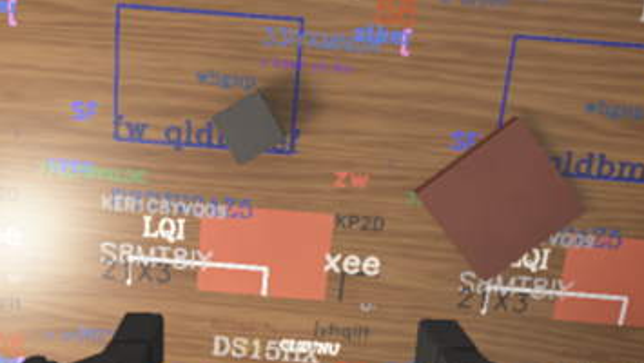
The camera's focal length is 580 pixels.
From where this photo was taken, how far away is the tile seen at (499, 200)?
About 42.5 cm.
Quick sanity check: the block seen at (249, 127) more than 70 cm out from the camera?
Nope.
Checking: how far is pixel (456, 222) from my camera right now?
About 42.5 cm.
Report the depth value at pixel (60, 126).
About 39.9 cm.
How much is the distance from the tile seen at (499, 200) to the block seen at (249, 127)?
About 18.5 cm.
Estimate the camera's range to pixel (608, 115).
About 42.9 cm.
